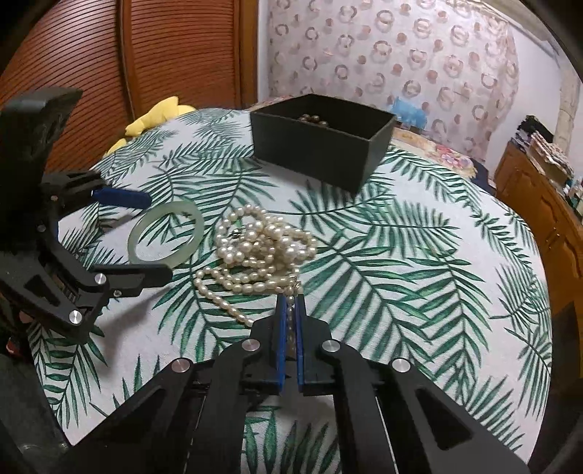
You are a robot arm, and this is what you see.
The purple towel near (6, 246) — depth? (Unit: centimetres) There isn't a purple towel in this view.
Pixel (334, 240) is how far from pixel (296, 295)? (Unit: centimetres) Close to 5.4 centimeters.
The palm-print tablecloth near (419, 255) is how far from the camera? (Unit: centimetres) Looks like 15.6 centimeters.
